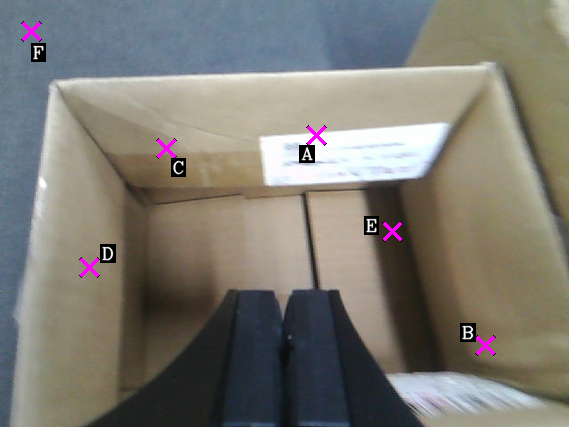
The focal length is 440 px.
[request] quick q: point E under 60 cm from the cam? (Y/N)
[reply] Y
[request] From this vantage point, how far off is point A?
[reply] 23.3 cm
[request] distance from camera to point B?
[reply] 23.9 cm
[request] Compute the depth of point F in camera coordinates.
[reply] 39.5 cm
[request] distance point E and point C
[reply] 18.0 cm
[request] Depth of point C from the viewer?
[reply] 24.0 cm
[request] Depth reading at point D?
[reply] 21.4 cm
